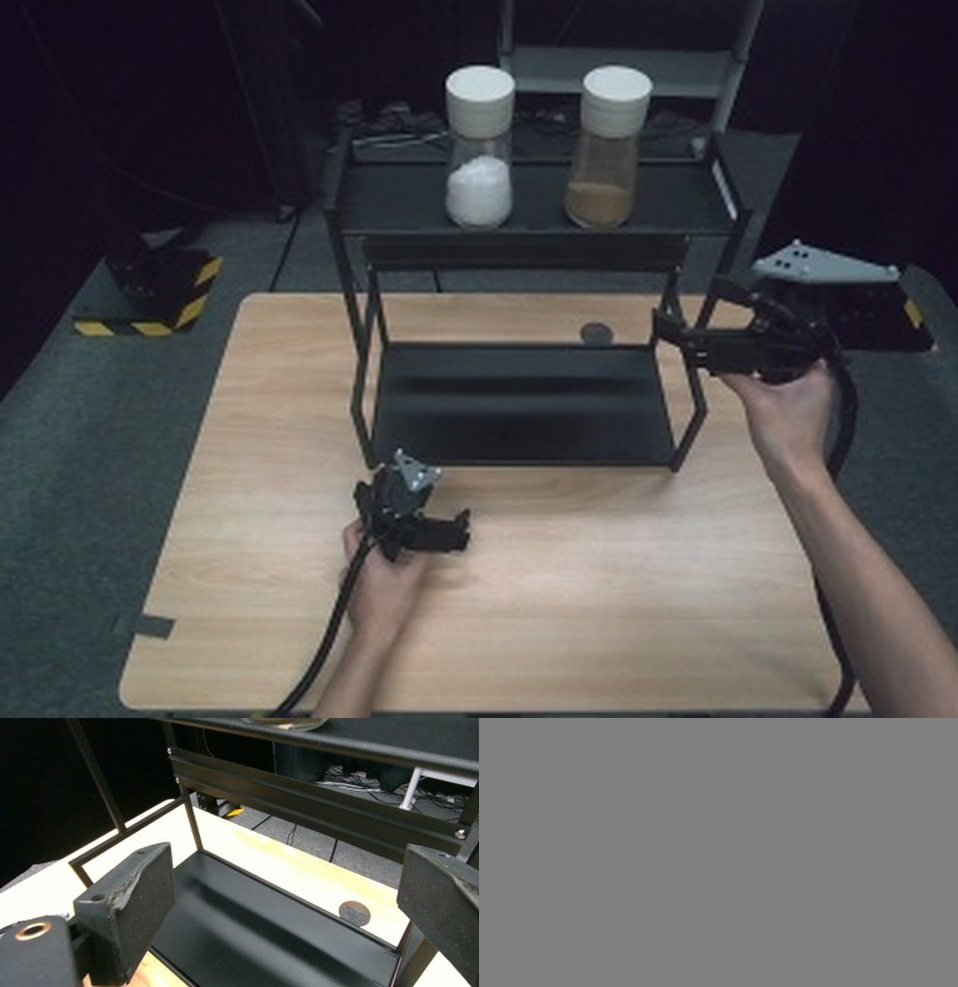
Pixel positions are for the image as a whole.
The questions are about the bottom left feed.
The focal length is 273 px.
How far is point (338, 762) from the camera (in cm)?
210.3
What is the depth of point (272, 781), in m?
0.29
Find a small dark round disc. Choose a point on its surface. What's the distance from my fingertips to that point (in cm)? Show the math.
Where the fingertips would meet: at (283, 852), depth ≈ 11.2 cm
Small dark round disc: at (353, 912), depth ≈ 38.2 cm
Ahead = object depth - fingertip depth = 38.2 - 11.2 = 27.0 cm
Right of the fingertips ≈ 11.9 cm
Down from the fingertips ≈ 10.0 cm
Straight-line distance = √(ahead² + right² + down²) = √(27.0² + 11.9² + 10.0²) = 31.2 cm
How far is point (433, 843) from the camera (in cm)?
22.0
